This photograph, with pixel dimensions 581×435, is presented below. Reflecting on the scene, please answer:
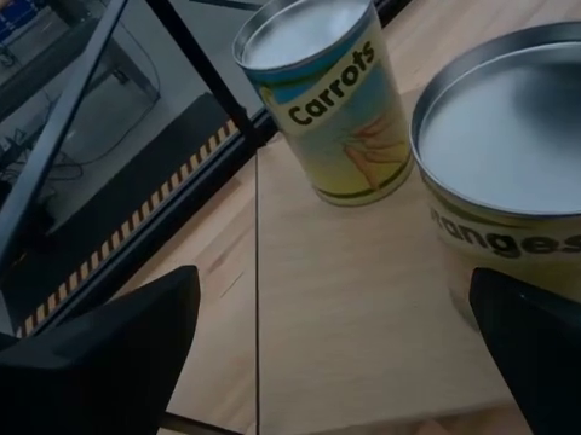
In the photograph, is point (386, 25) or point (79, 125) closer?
point (386, 25)

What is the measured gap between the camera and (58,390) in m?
0.05

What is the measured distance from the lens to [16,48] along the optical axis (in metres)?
3.33

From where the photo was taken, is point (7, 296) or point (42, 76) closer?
point (7, 296)

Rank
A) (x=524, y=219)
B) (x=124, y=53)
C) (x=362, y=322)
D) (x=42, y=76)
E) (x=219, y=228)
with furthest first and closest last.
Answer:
(x=124, y=53), (x=42, y=76), (x=219, y=228), (x=362, y=322), (x=524, y=219)

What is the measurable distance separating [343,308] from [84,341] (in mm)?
153

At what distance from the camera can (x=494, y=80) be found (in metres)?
0.11

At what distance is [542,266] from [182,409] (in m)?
0.24

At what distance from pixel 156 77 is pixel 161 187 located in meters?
1.10

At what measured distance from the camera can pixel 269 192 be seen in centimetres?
27.8

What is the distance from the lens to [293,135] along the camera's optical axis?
8.01 inches

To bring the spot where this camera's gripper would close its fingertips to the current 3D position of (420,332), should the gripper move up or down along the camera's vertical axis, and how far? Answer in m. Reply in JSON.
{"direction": "down", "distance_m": 0.033}

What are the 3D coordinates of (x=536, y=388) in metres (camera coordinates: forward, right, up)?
(0.081, 0.053, -0.037)

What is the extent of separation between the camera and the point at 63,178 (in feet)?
7.67

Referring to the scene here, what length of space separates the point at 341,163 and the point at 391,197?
0.133ft

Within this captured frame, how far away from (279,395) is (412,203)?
0.12 meters

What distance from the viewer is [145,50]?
2.84 m

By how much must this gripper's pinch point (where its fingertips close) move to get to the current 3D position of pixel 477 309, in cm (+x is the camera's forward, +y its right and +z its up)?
(-0.6, 3.6, -0.5)

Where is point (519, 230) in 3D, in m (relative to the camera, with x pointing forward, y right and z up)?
(0.092, 0.055, -0.003)

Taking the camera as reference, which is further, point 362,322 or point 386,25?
point 386,25

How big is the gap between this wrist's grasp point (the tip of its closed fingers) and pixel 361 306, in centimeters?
9.4

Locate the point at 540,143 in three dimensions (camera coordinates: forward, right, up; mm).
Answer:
(96, 63, 19)

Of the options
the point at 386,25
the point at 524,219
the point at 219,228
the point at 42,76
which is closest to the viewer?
the point at 524,219

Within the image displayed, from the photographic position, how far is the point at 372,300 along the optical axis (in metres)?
0.20

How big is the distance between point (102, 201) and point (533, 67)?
7.079ft

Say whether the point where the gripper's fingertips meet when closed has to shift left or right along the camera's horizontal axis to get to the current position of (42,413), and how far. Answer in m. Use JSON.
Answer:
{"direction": "left", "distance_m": 0.046}

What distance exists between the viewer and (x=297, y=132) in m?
0.20
